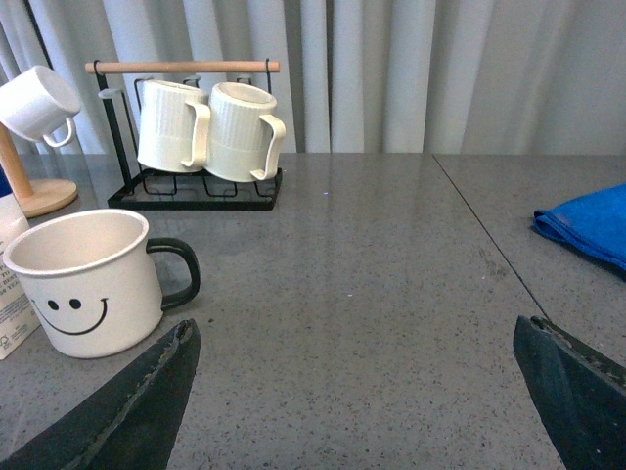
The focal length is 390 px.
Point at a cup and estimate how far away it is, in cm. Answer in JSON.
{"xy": [82, 281], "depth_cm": 25.1}
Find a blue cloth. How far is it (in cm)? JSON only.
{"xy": [586, 225], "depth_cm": 42.1}
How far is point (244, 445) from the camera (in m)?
0.234
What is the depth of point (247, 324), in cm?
32.4
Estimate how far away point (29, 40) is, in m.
0.634
